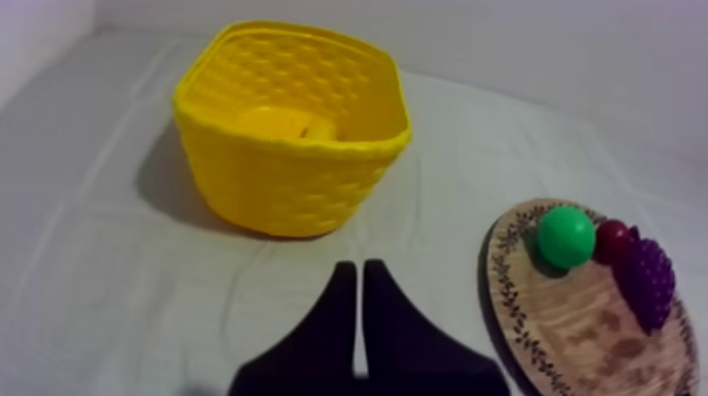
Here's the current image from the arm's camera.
<question>I'm trying to figure out if pixel 676,208 or the basket at 291,179 is closer to the camera. Which? Use a full sentence.</question>
<answer>Of pixel 676,208 and the basket at 291,179, the shallower in depth is the basket at 291,179.</answer>
<question>I'm trying to figure out if the board at 574,337 or the yellow banana at 287,122 is closer to the camera. Which? Use a full sentence.</question>
<answer>Of the board at 574,337 and the yellow banana at 287,122, the shallower in depth is the board.</answer>
<question>I'm trying to figure out if pixel 56,209 or pixel 122,360 is closer to the camera. Which? Use a full sentence.</question>
<answer>Of pixel 56,209 and pixel 122,360, the shallower in depth is pixel 122,360.</answer>
<question>I'm trying to figure out if pixel 470,302 or pixel 202,320 is closer to the camera. Which? Use a full sentence.</question>
<answer>Of pixel 470,302 and pixel 202,320, the shallower in depth is pixel 202,320.</answer>
<question>I'm trying to figure out if pixel 642,119 or pixel 185,225 is closer to the camera. Which? Use a full sentence.</question>
<answer>Of pixel 642,119 and pixel 185,225, the shallower in depth is pixel 185,225.</answer>
<question>If you measured straight from the basket at 291,179 to the yellow banana at 287,122 with a ruler, what would you get? Use a full sentence.</question>
<answer>A string stretched from the basket at 291,179 to the yellow banana at 287,122 would measure 19.3 cm.</answer>
